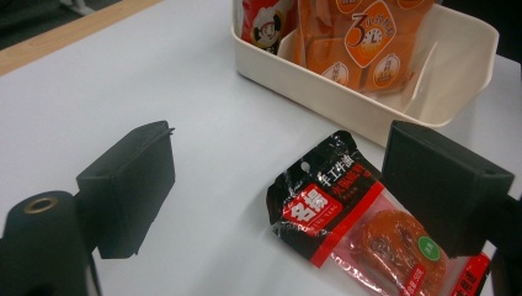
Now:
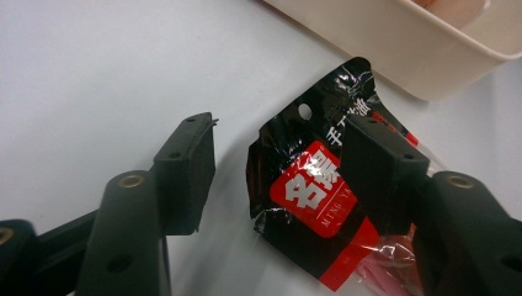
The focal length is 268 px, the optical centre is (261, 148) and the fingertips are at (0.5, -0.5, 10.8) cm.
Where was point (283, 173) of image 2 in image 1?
[290, 202]
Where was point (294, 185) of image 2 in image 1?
[297, 209]
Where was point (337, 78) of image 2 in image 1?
[329, 143]
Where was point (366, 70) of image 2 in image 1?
[348, 138]
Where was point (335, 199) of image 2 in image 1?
[321, 216]
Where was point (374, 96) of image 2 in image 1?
[357, 152]
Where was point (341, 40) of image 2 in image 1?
[335, 117]
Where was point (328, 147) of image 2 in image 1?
[320, 187]
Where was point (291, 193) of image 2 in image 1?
[294, 213]
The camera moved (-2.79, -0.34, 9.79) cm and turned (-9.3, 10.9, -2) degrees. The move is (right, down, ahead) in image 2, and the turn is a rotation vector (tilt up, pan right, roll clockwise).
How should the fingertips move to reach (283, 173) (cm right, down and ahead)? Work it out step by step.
Same point in image 1: (290, 202)
Lens distortion: small
With the camera's turn undone = (290, 202) rotated by (9.3, -10.9, 2) degrees = (238, 158)
Disparity in x = 238 − 283 = -45 px
Pixels from centre = 238 − 261 = -23 px
Depth = (focal length × move right − pixels from centre × move ahead) / disparity = (268 × (-2.79) − (-23) × 9.79) / (-45) = (-747.72 − (-225.17)) / (-45) = -522.55 / (-45) = 11.6 cm
Right of the camera = (x − centre x) × depth / focal length = (283 − 261) × 11.6 / 268 = 1.0 cm
Down from the camera = (y − centre y) × depth / focal length = (173 − 148) × 11.6 / 268 = 1.1 cm
From the fingertips = (right, down, depth) − fingertips = (1.0, 1.1, 11.6) − (0.5, -0.5, 10.8) = (0.5, 1.6, 0.8) cm
Would closing now pinch that exact spot? maybe
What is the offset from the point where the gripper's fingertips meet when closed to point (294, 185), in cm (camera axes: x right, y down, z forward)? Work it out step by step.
Same point in image 1: (297, 209)
Lens distortion: small
With the camera's turn undone = (297, 209) rotated by (9.3, -10.9, 2) degrees = (244, 164)
Disparity in x = 244 − 294 = -50 px
Pixels from centre = 244 − 261 = -17 px
Depth = (focal length × move right − pixels from centre × move ahead) / disparity = (268 × (-2.79) − (-17) × 9.79) / (-50) = (-747.72 − (-166.43)) / (-50) = -581.29 / (-50) = 11.6 cm
Right of the camera = (x − centre x) × depth / focal length = (294 − 261) × 11.6 / 268 = 1.4 cm
Down from the camera = (y − centre y) × depth / focal length = (185 − 148) × 11.6 / 268 = 1.6 cm
From the fingertips = (right, down, depth) − fingertips = (1.4, 1.6, 11.6) − (0.5, -0.5, 10.8) = (0.9, 2.1, 0.8) cm
Would closing now pinch that exact spot? no
